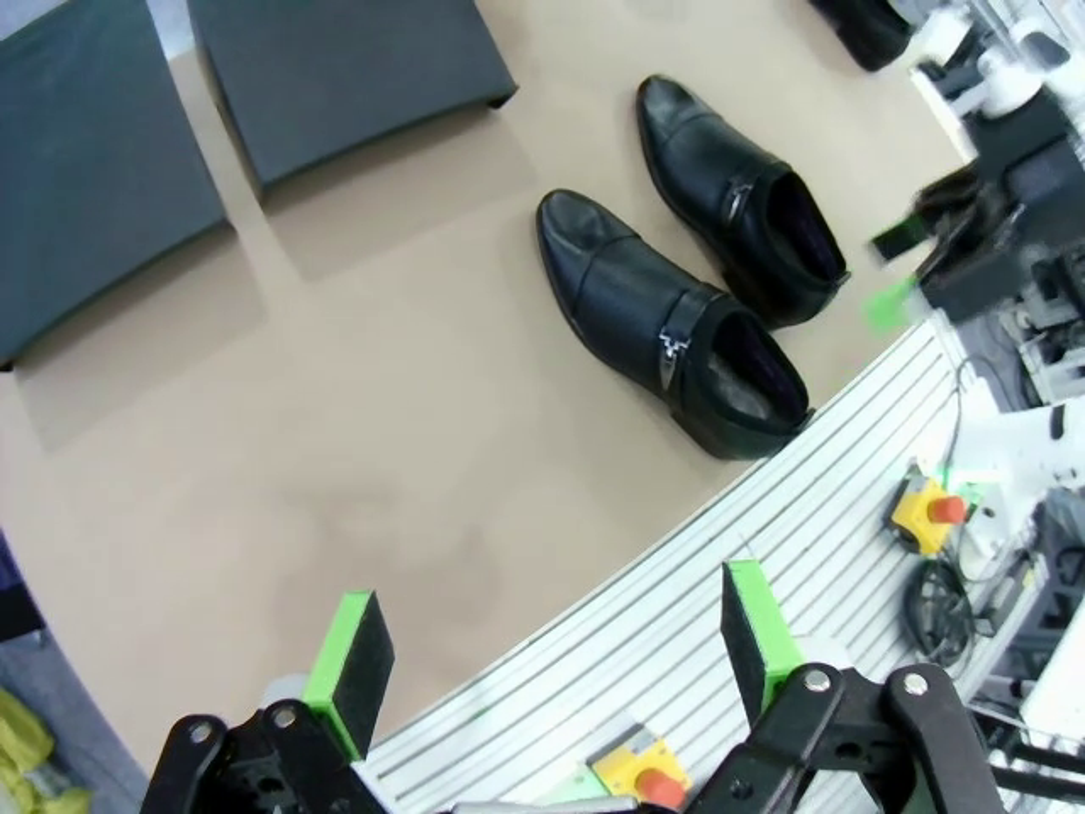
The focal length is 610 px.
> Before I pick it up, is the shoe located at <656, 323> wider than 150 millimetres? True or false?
False
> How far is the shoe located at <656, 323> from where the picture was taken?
43.7 centimetres
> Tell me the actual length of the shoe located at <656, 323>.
26.1 centimetres
